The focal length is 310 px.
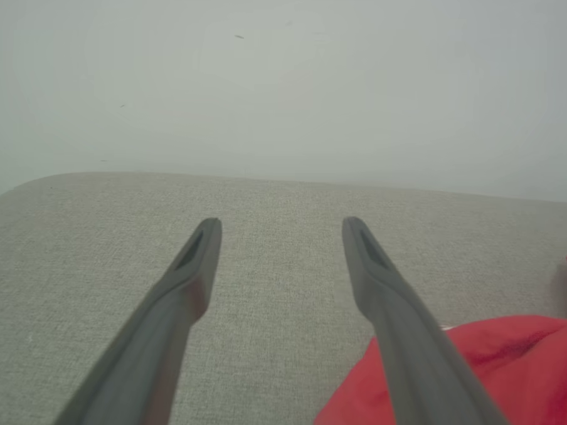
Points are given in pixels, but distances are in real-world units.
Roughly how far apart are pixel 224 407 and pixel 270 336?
5.1 centimetres

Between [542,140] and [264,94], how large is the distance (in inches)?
19.82

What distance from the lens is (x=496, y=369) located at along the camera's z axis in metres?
0.17

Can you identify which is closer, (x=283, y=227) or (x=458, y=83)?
(x=283, y=227)

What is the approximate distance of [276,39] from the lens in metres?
0.46

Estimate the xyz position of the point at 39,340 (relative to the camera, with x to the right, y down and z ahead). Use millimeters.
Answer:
(-163, 85, 205)

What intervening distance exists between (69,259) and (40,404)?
0.416 ft

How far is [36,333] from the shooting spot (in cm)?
20.8

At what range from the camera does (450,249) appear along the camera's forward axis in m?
0.29

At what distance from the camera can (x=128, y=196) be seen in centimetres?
36.4

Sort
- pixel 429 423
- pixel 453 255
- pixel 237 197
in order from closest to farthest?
pixel 429 423, pixel 453 255, pixel 237 197

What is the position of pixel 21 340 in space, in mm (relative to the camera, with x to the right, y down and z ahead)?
(-175, 86, 203)

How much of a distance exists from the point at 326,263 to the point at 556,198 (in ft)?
1.97

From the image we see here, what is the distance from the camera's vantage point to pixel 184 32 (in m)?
0.46

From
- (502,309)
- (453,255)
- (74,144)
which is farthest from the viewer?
(74,144)

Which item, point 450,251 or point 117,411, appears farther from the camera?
point 450,251

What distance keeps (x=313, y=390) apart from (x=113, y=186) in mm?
339

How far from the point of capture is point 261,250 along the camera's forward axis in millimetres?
284

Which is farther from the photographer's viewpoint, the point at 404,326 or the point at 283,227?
the point at 283,227

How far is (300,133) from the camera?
538mm

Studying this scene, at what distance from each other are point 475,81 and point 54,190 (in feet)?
2.06

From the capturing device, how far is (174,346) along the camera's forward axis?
69 mm

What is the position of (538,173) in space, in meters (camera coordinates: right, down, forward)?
(0.488, -0.074, 0.557)
